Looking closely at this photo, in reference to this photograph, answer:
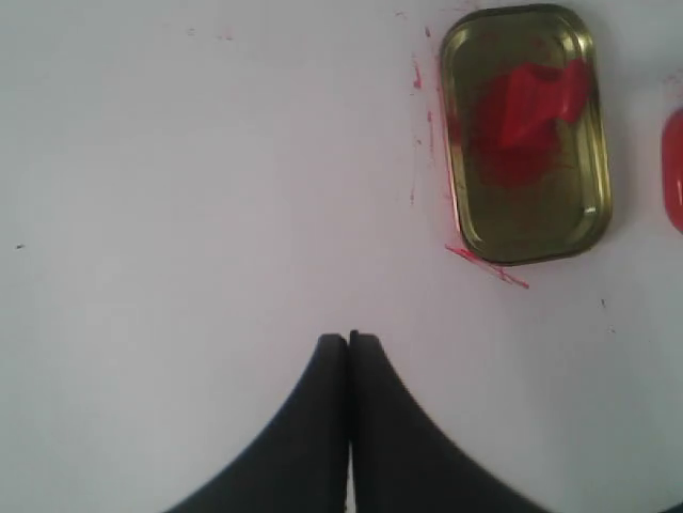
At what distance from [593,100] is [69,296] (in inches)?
11.43

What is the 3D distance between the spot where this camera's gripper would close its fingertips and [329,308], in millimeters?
158

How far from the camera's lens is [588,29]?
0.288 metres

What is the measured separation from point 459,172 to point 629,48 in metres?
0.117

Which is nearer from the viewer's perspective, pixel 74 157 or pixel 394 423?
pixel 394 423

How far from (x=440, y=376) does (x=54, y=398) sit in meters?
0.196

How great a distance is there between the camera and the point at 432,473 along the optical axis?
6.7cm

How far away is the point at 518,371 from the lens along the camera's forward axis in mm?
288

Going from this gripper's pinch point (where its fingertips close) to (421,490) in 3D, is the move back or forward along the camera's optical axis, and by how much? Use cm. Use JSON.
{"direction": "back", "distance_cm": 5.7}

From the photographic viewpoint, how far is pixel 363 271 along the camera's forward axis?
27.9 cm

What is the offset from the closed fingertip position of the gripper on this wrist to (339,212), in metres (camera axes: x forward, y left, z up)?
(0.157, 0.001, 0.043)

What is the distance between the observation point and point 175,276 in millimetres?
269

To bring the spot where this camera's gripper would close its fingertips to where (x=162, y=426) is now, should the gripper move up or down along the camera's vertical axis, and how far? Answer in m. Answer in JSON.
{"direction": "down", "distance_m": 0.066}

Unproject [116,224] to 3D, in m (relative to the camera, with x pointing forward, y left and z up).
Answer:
(0.266, 0.112, 0.004)

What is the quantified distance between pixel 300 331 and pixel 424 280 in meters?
0.071

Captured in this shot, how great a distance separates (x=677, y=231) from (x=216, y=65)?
26.5 centimetres

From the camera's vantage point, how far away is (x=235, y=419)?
0.891 ft

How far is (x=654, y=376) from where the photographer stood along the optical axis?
296mm

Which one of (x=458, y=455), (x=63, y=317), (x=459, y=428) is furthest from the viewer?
(x=459, y=428)

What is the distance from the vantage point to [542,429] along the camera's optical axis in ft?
0.949

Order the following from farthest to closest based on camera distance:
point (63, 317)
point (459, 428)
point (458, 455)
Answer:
point (459, 428)
point (63, 317)
point (458, 455)

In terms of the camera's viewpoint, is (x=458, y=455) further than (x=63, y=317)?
No

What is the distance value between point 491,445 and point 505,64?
0.671 feet

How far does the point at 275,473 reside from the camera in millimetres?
67

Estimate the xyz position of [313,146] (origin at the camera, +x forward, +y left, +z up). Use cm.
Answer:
(27.5, 1.4, 4.5)

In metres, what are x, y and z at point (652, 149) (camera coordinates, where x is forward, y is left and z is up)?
(0.292, -0.172, 0.046)
